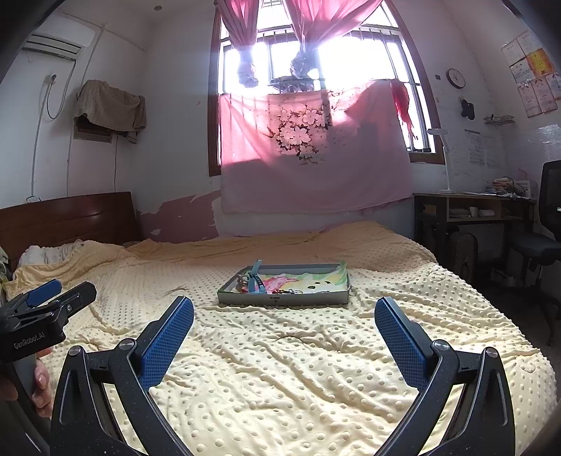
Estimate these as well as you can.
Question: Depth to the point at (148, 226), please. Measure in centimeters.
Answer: The camera is 170.3 centimeters from the point at (148, 226).

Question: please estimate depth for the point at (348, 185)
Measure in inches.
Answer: It's about 52.5 inches away.

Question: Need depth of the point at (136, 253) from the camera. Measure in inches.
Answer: Estimated at 49.2 inches.

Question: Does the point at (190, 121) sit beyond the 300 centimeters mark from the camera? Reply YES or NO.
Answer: NO

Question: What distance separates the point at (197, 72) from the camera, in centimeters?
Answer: The point at (197, 72) sits about 136.1 centimeters away.

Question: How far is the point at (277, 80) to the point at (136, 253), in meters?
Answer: approx 1.636 meters

